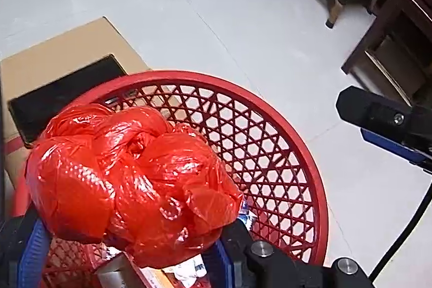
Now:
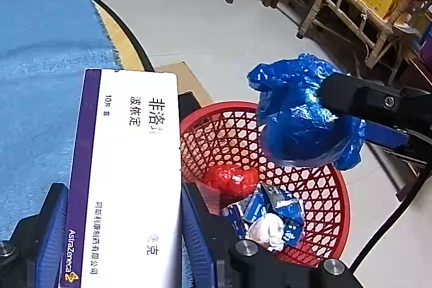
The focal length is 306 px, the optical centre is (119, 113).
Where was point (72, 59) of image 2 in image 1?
out of view
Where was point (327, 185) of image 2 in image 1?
[294, 181]
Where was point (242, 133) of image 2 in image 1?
[163, 113]
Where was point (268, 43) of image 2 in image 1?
out of view
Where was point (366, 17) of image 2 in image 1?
out of view
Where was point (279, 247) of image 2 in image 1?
hidden
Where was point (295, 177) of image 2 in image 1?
[250, 164]
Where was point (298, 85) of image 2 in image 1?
moved
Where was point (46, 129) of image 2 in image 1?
out of view
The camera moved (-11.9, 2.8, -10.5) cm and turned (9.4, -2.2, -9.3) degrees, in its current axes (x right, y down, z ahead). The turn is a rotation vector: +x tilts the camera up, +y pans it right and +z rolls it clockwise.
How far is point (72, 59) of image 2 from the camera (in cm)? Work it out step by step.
Same point in image 1: out of view, so can't triangulate
Depth ≈ 32.3 cm
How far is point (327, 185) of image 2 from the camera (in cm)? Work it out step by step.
Same point in image 1: (294, 181)
Lens distortion: too large to triangulate
Depth ≈ 31.5 cm
